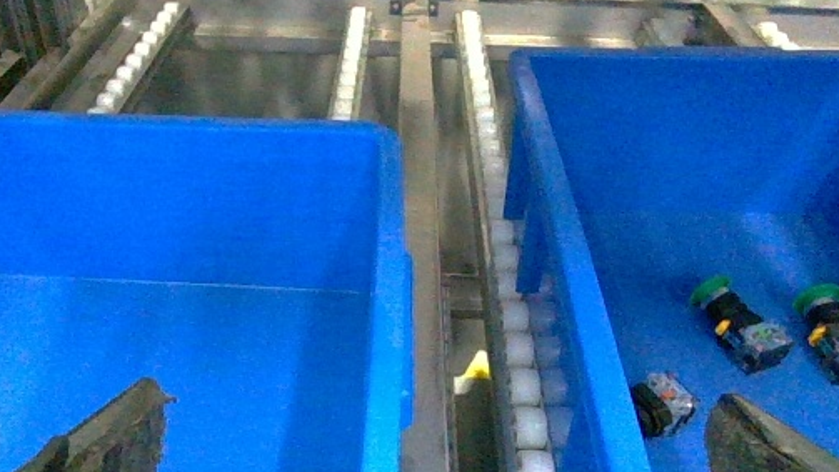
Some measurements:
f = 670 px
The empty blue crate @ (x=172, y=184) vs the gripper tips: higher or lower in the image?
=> higher
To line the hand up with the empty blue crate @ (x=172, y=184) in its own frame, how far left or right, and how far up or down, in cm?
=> left 15.5cm, then down 13.1cm
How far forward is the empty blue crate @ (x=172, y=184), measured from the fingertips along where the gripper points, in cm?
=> 38.3cm
